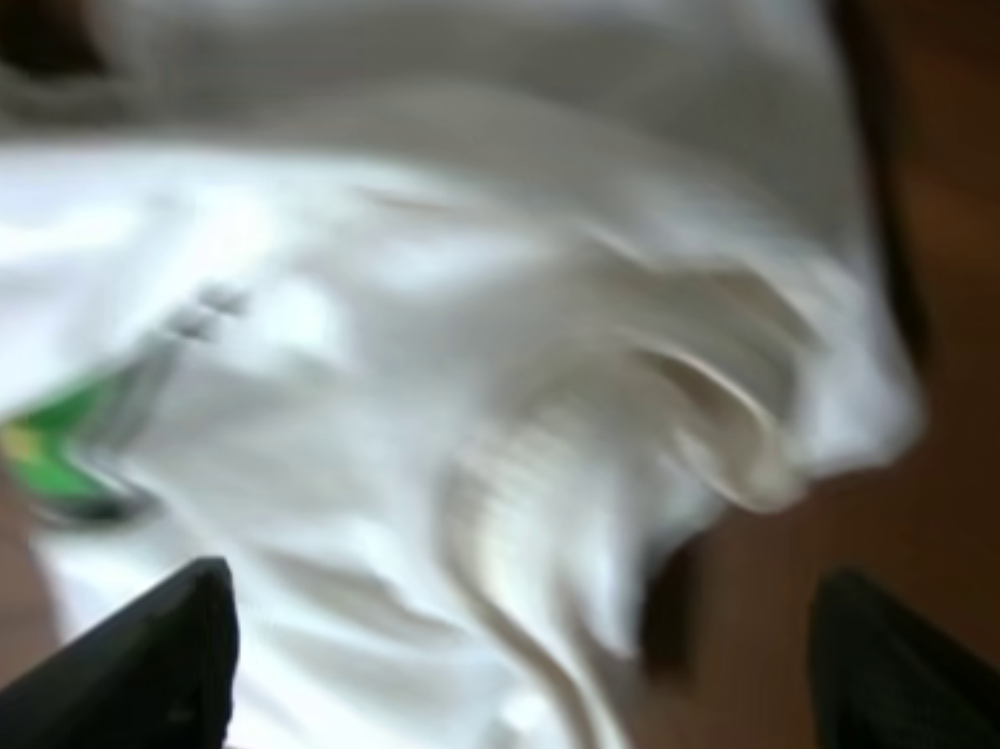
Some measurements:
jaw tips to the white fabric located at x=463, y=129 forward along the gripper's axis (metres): 0.107
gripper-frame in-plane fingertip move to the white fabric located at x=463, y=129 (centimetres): 1.3 to the left, then 3.3 up
